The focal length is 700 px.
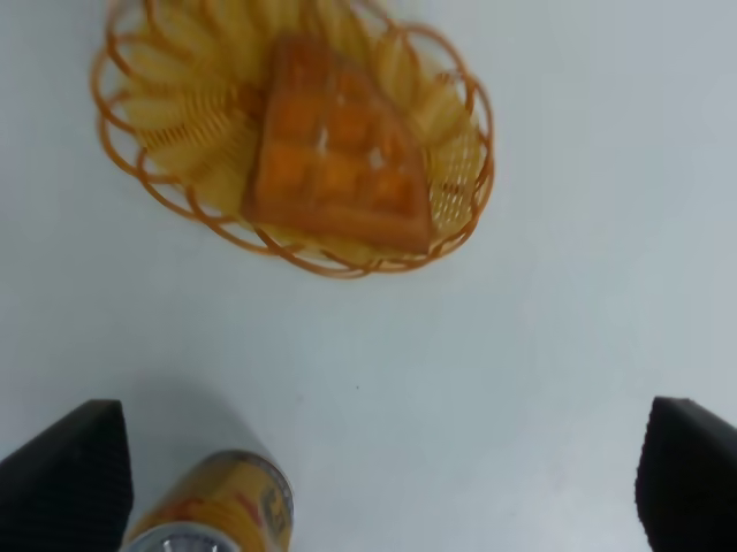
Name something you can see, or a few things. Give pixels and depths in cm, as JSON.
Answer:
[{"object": "bakery", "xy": [334, 150], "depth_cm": 32.0}, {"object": "basket", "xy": [150, 109], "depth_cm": 34.3}]

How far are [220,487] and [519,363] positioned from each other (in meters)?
0.16

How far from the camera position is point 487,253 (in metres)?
0.35

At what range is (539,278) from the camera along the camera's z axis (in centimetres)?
35.0

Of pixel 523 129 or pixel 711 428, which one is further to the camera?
pixel 523 129

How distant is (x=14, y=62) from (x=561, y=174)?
272mm

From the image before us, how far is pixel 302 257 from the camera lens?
0.35m

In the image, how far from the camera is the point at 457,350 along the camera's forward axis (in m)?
0.35

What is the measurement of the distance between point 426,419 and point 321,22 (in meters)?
0.20

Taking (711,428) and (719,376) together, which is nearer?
(711,428)

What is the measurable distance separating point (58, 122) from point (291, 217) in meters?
0.13

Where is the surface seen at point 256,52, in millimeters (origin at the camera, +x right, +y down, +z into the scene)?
(-54, -105, 331)

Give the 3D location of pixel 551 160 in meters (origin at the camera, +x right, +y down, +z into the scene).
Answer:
(0.088, -0.057, 0.344)

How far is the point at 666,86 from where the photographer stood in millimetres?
340

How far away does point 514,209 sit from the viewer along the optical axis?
0.35 meters

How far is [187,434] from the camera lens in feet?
1.18

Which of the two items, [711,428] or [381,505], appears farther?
[381,505]

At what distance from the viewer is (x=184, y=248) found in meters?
0.35
